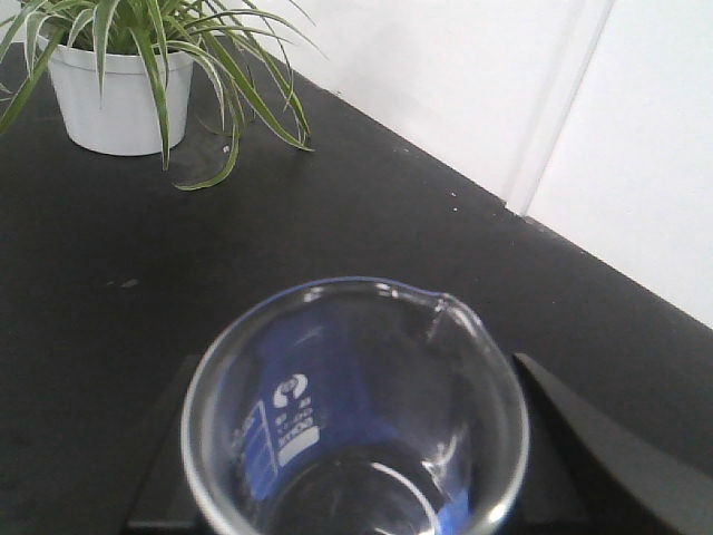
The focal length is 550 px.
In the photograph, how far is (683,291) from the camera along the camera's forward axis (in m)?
0.632

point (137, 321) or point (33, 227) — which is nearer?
point (137, 321)

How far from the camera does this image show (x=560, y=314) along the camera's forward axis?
0.584 metres

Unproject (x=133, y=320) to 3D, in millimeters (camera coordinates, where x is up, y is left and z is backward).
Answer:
(-62, 190, -473)

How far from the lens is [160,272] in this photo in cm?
53.1

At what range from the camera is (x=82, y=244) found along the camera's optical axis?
0.547 m

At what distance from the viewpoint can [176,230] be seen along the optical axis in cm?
59.1

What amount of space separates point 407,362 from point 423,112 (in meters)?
0.791

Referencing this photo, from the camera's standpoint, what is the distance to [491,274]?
621mm

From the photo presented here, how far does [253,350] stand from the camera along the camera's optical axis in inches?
4.19

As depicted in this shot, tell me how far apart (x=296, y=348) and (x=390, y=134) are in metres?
0.829

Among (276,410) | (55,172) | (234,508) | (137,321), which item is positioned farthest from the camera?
(55,172)

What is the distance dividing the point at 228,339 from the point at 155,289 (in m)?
0.433

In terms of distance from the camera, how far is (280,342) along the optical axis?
0.355 feet

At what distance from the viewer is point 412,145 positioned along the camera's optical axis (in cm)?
88.5

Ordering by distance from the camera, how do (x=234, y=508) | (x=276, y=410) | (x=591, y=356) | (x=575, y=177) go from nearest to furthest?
(x=234, y=508) < (x=276, y=410) < (x=591, y=356) < (x=575, y=177)

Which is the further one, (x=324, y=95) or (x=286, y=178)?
(x=324, y=95)

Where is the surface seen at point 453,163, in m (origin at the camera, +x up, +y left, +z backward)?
(0.127, -0.146, -0.838)

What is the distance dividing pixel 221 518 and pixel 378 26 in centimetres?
90.1

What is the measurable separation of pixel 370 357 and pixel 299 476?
0.105 ft

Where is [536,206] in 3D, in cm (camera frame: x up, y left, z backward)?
(5.5, -24.0, -74.6)

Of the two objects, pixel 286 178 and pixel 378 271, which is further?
pixel 286 178

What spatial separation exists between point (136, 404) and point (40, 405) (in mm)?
63
